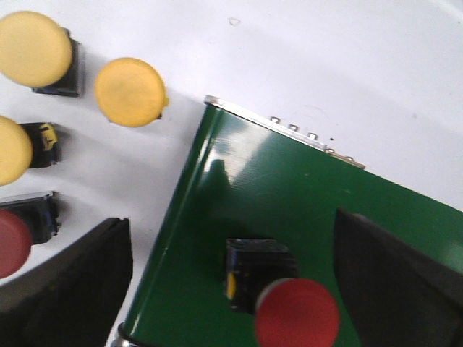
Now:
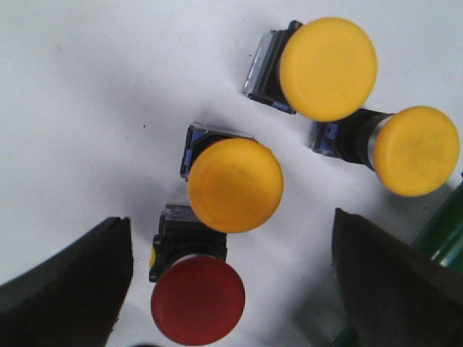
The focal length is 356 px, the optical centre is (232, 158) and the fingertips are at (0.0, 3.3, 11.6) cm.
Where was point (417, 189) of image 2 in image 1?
[137, 118]
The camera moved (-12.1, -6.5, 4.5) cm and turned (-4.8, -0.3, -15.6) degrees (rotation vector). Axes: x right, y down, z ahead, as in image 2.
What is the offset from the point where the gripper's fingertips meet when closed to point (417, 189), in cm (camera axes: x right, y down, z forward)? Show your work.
Same point in image 1: (137, 118)
Lens distortion: small
Without the rotation = (137, 118) rotated by (4.8, 0.3, 15.6) degrees = (156, 64)
Shift in x = 156 - 417 = -261 px
Pixels from centre = 156 - 232 = -76 px
Depth = (focal length × move right - pixels from centre × move ahead) / shift = (356 × (-12.1) - (-76) × 4.5) / (-261) = (-4307.6 - (-342)) / (-261) = -3965.6 / (-261) = 15.2 cm
Right of the camera = (x - centre x) × depth / focal length = (417 - 232) × 15.2 / 356 = 7.9 cm
Down from the camera = (y - centre y) × depth / focal length = (189 - 158) × 15.2 / 356 = 1.3 cm
Offset = (right, down, depth) - fingertips = (7.9, 1.3, 15.2) - (0.0, 3.3, 11.6) = (7.9, -2.0, 3.6) cm
Between the fingers? no
